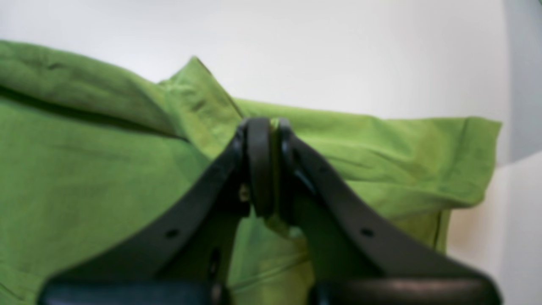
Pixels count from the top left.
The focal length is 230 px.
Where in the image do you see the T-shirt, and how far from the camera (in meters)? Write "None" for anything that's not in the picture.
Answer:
(84,169), 0.142 metres
